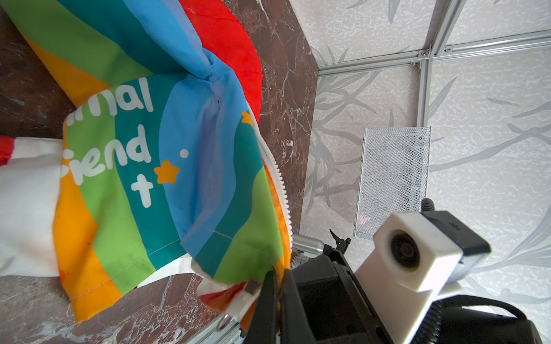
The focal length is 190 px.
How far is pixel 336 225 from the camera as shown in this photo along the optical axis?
76.2cm

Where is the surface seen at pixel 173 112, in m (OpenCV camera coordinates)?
(-0.106, -0.057, 0.201)

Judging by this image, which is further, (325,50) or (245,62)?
(325,50)

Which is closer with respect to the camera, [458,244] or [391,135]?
[458,244]

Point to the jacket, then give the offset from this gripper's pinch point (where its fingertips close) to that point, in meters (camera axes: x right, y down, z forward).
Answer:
(125, 193), offset (-0.138, -0.031, 0.085)

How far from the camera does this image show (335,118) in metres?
0.806

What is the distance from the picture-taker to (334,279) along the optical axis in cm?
14.8

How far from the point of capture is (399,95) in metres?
0.706

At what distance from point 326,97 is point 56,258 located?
863 mm

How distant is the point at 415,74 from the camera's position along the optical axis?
68.7cm

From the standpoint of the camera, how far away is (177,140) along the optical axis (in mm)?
202

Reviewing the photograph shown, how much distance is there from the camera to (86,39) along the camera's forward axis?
15.3 centimetres

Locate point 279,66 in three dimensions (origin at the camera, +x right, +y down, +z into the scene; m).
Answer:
(0.011, -0.251, 0.496)

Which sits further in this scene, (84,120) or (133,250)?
(133,250)

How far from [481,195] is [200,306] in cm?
80.9

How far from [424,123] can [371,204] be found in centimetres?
31.0

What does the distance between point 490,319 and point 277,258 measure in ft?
0.614

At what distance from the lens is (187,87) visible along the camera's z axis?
0.211 metres
